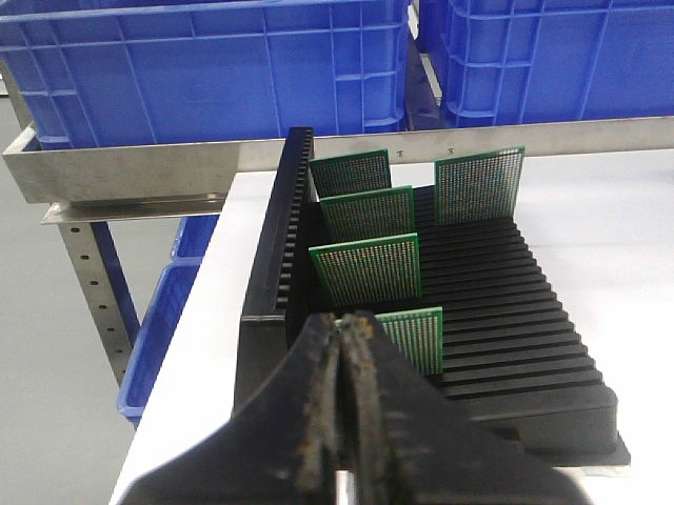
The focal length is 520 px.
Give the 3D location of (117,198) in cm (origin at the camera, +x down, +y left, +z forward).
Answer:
(-3.7, 26.1, 61.6)

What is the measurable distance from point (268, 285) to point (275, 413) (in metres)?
0.18

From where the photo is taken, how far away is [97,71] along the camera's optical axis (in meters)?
0.53

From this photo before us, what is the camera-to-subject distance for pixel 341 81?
1.776ft

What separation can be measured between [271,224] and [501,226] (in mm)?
189

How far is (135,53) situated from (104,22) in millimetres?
37

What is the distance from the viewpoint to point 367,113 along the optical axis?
56.7 centimetres

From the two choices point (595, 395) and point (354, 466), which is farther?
point (595, 395)

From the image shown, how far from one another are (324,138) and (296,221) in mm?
286

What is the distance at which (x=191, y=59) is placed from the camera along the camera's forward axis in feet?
1.72

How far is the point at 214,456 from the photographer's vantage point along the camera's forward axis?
6.2cm

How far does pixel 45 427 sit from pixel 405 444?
1326 mm

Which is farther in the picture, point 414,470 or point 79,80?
point 79,80

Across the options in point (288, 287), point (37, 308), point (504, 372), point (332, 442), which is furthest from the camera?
point (37, 308)

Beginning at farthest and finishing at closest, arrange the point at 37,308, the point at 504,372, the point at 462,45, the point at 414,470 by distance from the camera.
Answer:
the point at 37,308 → the point at 462,45 → the point at 504,372 → the point at 414,470

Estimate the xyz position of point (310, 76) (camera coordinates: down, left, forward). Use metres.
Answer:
(-0.159, 0.029, 0.538)

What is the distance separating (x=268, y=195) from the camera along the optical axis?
53.9 centimetres

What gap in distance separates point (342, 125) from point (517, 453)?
0.53 metres

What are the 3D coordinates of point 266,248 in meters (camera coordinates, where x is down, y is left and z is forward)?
(0.011, 0.039, 0.280)

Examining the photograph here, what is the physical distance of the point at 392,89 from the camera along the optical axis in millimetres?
553

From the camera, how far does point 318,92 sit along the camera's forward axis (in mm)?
549

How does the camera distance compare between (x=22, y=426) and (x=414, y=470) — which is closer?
(x=414, y=470)

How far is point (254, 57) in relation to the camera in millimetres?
522
